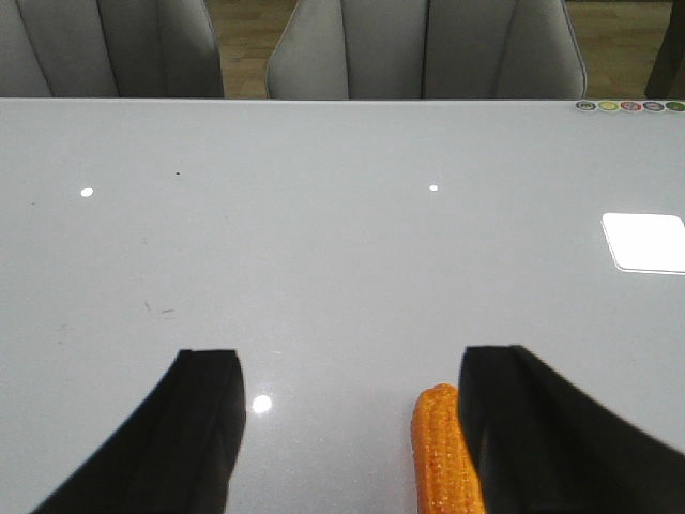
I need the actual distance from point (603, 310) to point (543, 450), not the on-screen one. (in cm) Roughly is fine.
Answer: Looks like 43 cm.
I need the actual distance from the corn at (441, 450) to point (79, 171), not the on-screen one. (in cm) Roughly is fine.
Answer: Looks like 55 cm.
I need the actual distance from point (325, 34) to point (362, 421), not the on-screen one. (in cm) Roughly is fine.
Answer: Looks like 64 cm.
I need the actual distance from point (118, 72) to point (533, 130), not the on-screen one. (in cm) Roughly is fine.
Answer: Looks like 82 cm.
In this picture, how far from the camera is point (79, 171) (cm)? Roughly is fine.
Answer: Looks like 66 cm.
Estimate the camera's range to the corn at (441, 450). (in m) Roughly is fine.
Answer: 0.34 m.
